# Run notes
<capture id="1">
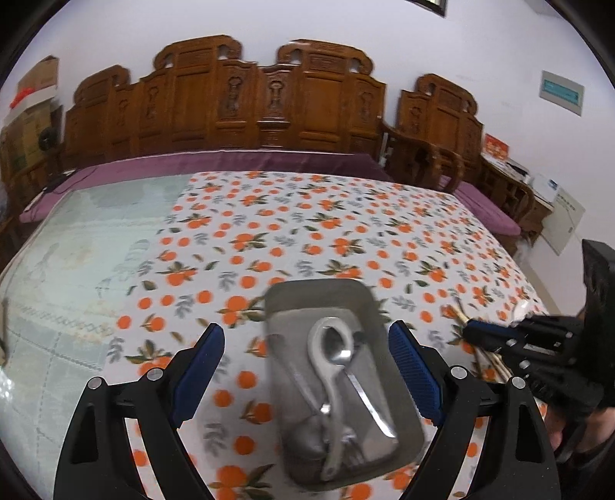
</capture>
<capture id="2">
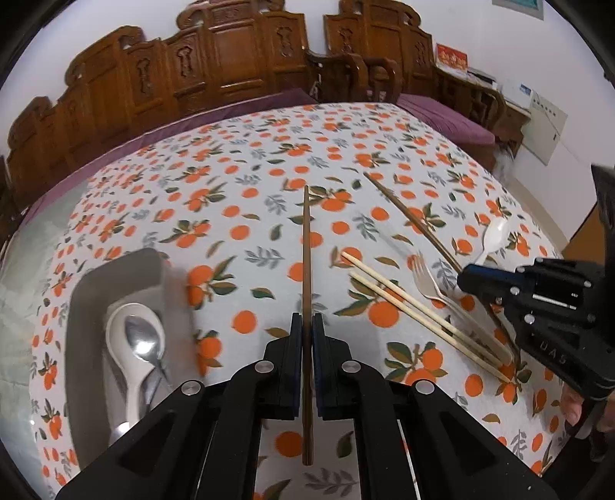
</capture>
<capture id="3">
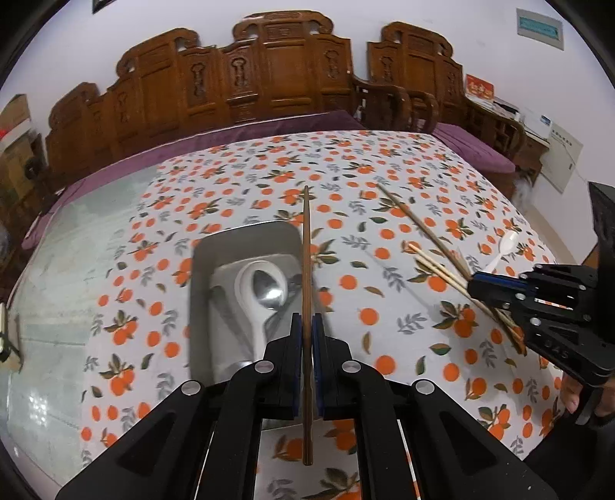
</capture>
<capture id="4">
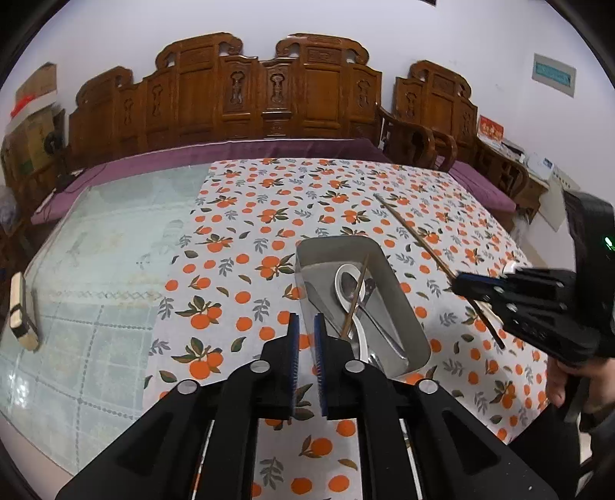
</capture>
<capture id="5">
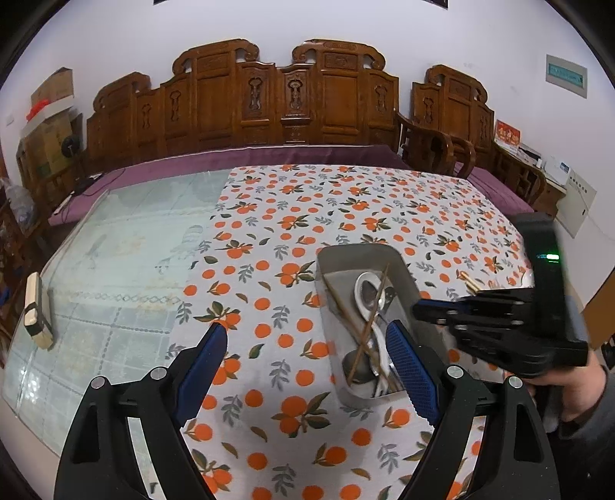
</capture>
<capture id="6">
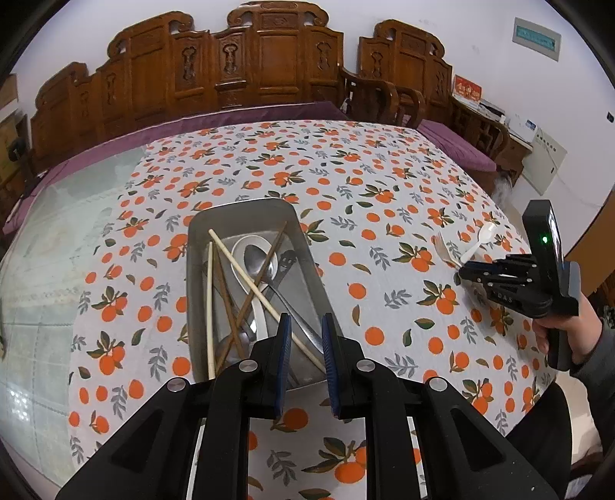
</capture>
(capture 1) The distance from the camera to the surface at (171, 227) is 0.387 m.
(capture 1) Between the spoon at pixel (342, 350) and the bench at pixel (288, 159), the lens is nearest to the spoon.
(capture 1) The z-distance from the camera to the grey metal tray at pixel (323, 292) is 0.278 m.
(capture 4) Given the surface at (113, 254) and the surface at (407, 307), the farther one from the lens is the surface at (113, 254).
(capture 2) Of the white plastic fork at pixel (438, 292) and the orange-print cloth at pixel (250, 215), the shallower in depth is the white plastic fork.
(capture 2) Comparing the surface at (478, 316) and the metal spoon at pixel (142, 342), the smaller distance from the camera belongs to the metal spoon at pixel (142, 342).
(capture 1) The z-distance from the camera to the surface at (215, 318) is 0.269 m.
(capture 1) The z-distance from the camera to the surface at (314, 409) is 0.203 m.
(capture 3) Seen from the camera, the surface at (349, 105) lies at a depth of 1.069 m.
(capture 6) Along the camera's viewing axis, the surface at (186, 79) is 0.822 m out.
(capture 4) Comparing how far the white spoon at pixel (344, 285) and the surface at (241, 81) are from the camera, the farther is the surface at (241, 81).
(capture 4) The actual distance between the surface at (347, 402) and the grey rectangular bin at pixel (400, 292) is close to 0.244 m.
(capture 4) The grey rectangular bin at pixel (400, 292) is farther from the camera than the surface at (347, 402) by 0.220 m.
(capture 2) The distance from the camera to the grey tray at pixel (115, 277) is 0.175 m.
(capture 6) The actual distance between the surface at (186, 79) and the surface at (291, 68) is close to 0.551 m.
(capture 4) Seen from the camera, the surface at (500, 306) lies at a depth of 0.133 m.
